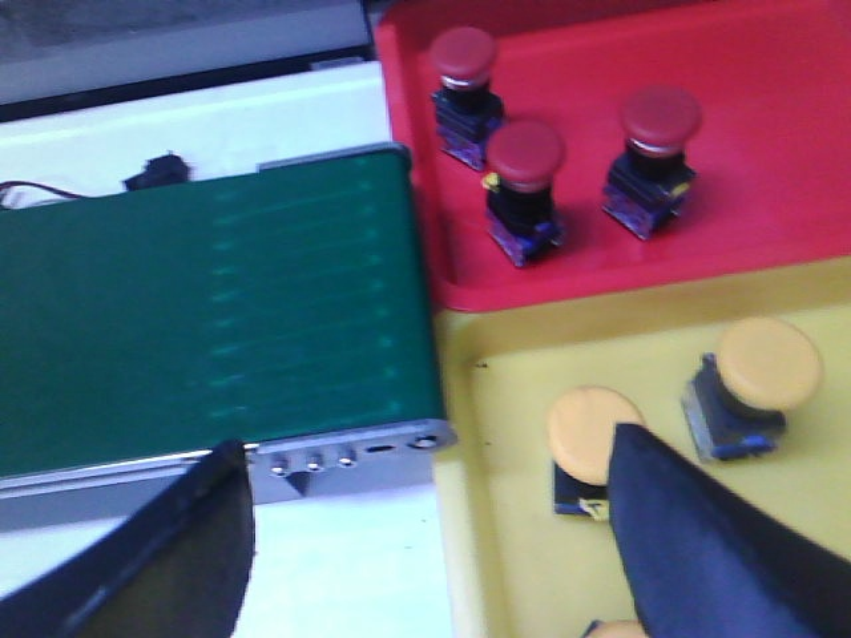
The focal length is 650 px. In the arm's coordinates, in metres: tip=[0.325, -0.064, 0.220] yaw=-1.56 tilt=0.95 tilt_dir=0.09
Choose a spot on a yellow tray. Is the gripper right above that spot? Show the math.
Yellow tray: at (536, 572)
Spot straight below the gripper: (495, 629)
Error right in the picture ≈ 0.019 m
Error up in the picture ≈ 0.025 m
Picture right, in the arm's axes = (cos(yaw), sin(yaw)) = (cos(-1.56), sin(-1.56)) = (0.011, -1.000)
Picture up, in the arm's axes = (-sin(yaw), cos(yaw)) = (1.000, 0.011)
Move = error right * picture right + error up * picture up = 0.019 * (0.011, -1.000) + 0.025 * (1.000, 0.011) = (0.025, -0.019) m
Goal = tip + move = (0.325, -0.064) + (0.025, -0.019) = (0.350, -0.083) m
Length of the move = sqrt(0.025^2 + (-0.019)^2) = 0.031 m
Lined up (within 0.02 m)? 0.031 >= 0.02, so no
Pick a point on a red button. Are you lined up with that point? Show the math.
Red button: at (462, 52)
Spot straight below the gripper: (495, 629)
Error right in the picture ≈ 0.007 m, ignoring height (the point only appears left of the landing spot because of the viewpoint)
Error up in the picture ≈ 0.274 m
Picture right, in the arm's axes = (cos(yaw), sin(yaw)) = (cos(-1.56), sin(-1.56)) = (0.011, -1.000)
Picture up, in the arm's axes = (-sin(yaw), cos(yaw)) = (1.000, 0.011)
Move = error right * picture right + error up * picture up = 0.007 * (0.011, -1.000) + 0.274 * (1.000, 0.011) = (0.274, -0.004) m
Goal = tip + move = (0.325, -0.064) + (0.274, -0.004) = (0.599, -0.068) m
Length of the move = sqrt(0.274^2 + (-0.004)^2) = 0.274 m
Lined up (within 0.02 m)? 0.274 >= 0.02, so no
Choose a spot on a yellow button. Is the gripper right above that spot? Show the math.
Yellow button: at (769, 362)
Spot straight below the gripper: (495, 629)
Error right in the picture ≈ 0.115 m
Error up in the picture ≈ 0.083 m
Picture right, in the arm's axes = (cos(yaw), sin(yaw)) = (cos(-1.56), sin(-1.56)) = (0.011, -1.000)
Picture up, in the arm's axes = (-sin(yaw), cos(yaw)) = (1.000, 0.011)
Move = error right * picture right + error up * picture up = 0.115 * (0.011, -1.000) + 0.083 * (1.000, 0.011) = (0.084, -0.114) m
Goal = tip + move = (0.325, -0.064) + (0.084, -0.114) = (0.409, -0.178) m
Length of the move = sqrt(0.084^2 + (-0.114)^2) = 0.142 m
Lined up (within 0.02 m)? 0.142 >= 0.02, so no
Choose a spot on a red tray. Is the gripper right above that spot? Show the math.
Red tray: at (763, 63)
Spot straight below the gripper: (495, 629)
Error right in the picture ≈ 0.200 m
Error up in the picture ≈ 0.329 m
Picture right, in the arm's axes = (cos(yaw), sin(yaw)) = (cos(-1.56), sin(-1.56)) = (0.011, -1.000)
Picture up, in the arm's axes = (-sin(yaw), cos(yaw)) = (1.000, 0.011)
Move = error right * picture right + error up * picture up = 0.200 * (0.011, -1.000) + 0.329 * (1.000, 0.011) = (0.331, -0.196) m
Goal = tip + move = (0.325, -0.064) + (0.331, -0.196) = (0.656, -0.260) m
Length of the move = sqrt(0.331^2 + (-0.196)^2) = 0.385 m
Lined up (within 0.02 m)? 0.385 >= 0.02, so no
